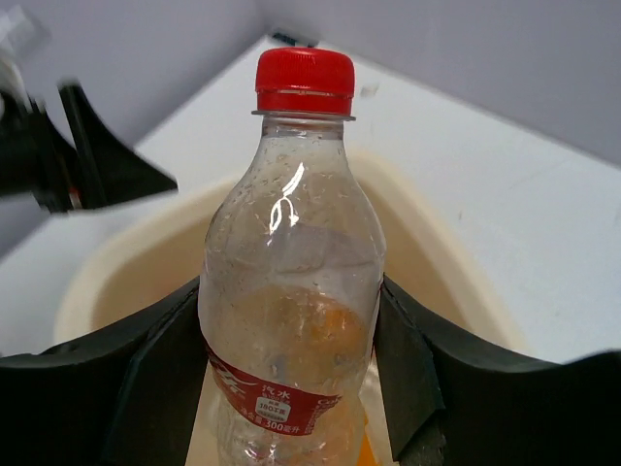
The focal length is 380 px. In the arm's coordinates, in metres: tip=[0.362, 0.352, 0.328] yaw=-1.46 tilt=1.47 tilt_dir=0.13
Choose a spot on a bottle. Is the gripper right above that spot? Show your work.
Bottle: pixel (296, 247)
Where the gripper would land: (294, 281)
Offset right in the image ≈ 0.012 m
Offset up in the image ≈ -0.012 m, ignoring height (the point only appears above the landing spot because of the viewpoint)
Image right, in the arm's axes = (cos(yaw), sin(yaw)) = (cos(-1.46), sin(-1.46)) = (0.111, -0.994)
Image up, in the arm's axes = (-sin(yaw), cos(yaw)) = (0.994, 0.111)
Move = offset right × image right + offset up × image up = 0.012 × (0.111, -0.994) + (-0.012) × (0.994, 0.111) = (-0.011, -0.013) m
New position = tip + move = (0.362, 0.352) + (-0.011, -0.013) = (0.351, 0.339) m
Distance to move = √((-0.011)² + (-0.013)²) = 0.017 m
Lined up (within 0.02 m)? 0.017 < 0.02, so yes
